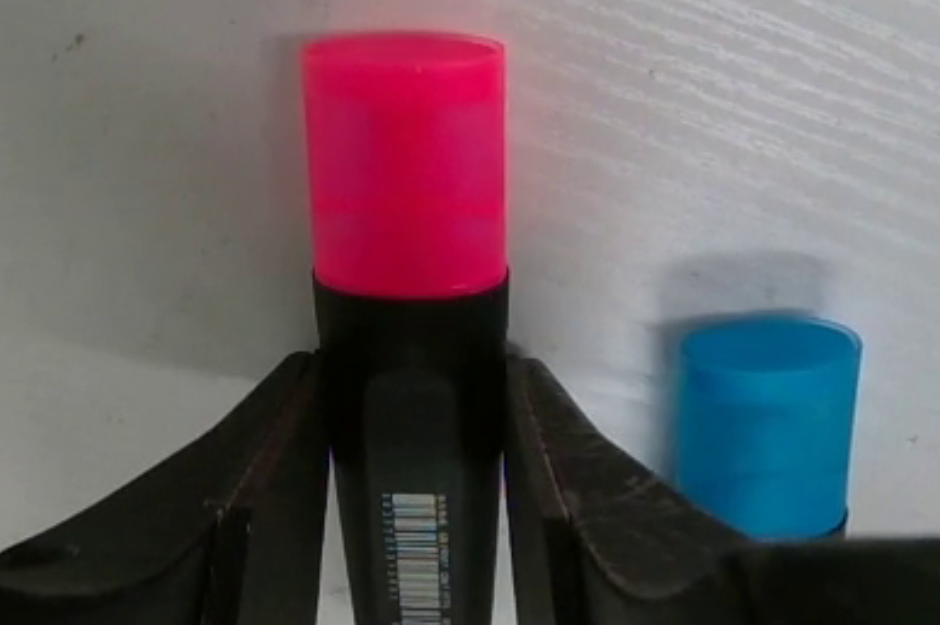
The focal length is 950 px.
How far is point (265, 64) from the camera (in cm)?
12.8
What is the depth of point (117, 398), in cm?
15.2
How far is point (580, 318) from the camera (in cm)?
14.5
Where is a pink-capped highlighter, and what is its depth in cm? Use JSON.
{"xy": [405, 105], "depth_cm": 11.4}
